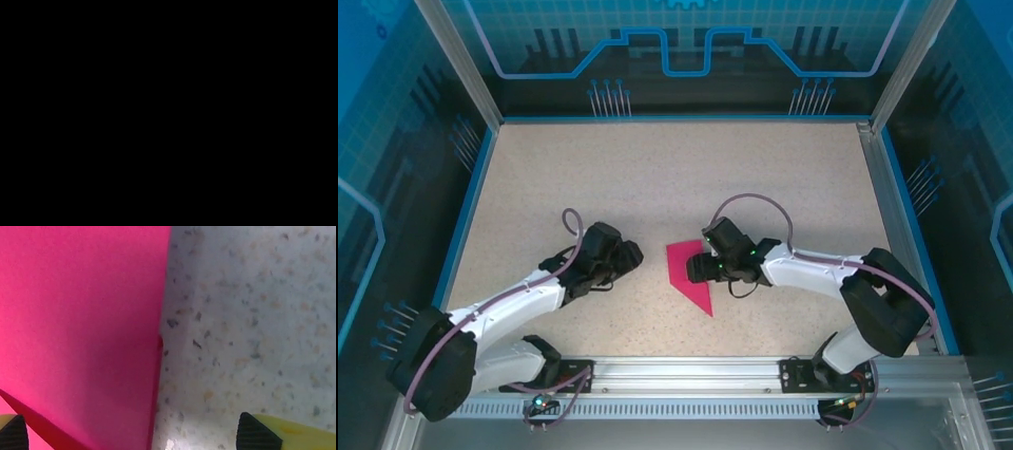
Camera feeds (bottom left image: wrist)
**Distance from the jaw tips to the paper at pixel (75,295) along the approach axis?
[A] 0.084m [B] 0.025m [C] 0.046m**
C

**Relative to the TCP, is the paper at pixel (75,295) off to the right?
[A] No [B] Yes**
A

